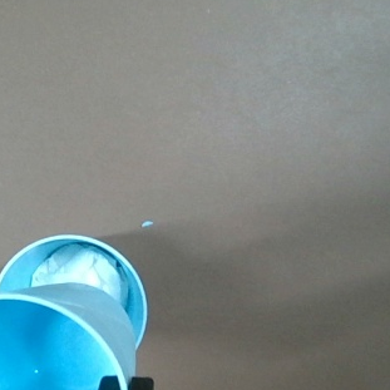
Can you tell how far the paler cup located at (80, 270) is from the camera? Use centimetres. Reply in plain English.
28.7cm, roughly.
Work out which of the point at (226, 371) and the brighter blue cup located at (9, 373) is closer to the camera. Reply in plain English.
Pretty sure it's the brighter blue cup located at (9, 373).
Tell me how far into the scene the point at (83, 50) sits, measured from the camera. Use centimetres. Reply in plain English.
Approximately 31.3cm.
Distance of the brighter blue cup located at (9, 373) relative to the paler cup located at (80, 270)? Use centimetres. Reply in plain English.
~10.8cm
